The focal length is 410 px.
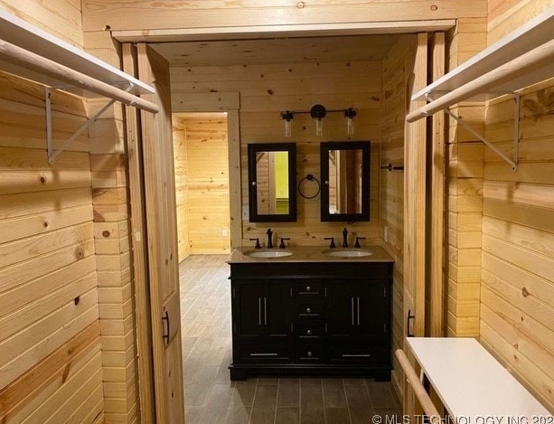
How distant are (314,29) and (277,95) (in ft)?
6.42

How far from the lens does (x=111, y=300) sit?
5.64ft

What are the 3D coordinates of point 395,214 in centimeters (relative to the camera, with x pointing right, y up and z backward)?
(87, -2, -297)

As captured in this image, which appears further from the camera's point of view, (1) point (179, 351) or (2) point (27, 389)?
(1) point (179, 351)

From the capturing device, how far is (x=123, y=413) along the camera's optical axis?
1.74 m

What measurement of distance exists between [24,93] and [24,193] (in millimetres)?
313

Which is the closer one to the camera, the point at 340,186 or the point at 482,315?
the point at 482,315

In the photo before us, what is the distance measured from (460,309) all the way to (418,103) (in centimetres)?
89

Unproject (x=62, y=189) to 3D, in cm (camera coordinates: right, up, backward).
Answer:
(-77, 8, -147)

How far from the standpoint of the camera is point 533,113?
132 cm

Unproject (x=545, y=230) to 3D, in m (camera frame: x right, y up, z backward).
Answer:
(0.83, -0.06, -1.26)

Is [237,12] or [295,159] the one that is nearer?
[237,12]

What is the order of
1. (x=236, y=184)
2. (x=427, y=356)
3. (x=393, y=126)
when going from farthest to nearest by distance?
(x=236, y=184)
(x=393, y=126)
(x=427, y=356)

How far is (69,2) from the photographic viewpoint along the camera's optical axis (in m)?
1.57

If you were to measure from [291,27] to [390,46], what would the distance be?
1.70 metres

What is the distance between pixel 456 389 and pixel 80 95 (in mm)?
1687

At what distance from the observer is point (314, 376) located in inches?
125

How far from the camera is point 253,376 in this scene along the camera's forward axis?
320 cm

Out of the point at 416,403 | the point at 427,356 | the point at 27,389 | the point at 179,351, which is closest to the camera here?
the point at 27,389

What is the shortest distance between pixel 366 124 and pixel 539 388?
2605 millimetres

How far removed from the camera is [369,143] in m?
3.50

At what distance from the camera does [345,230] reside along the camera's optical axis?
3.55m

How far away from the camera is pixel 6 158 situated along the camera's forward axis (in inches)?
46.1
